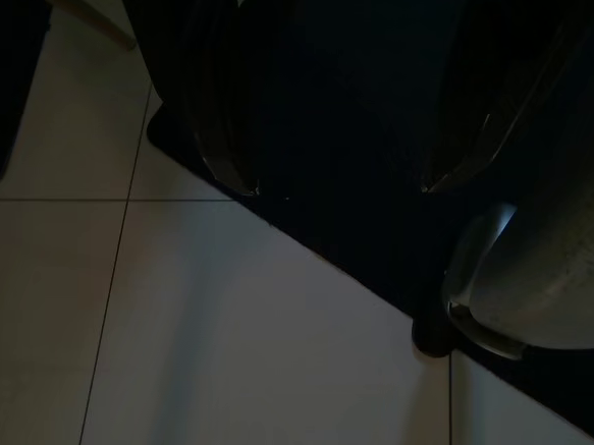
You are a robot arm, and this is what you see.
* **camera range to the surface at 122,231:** 29.2 in
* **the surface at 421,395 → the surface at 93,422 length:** 21.1 in
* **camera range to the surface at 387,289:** 23.8 in
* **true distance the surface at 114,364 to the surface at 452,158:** 28.8 in
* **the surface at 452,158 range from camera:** 3.6 in
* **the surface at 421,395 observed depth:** 22.2 in
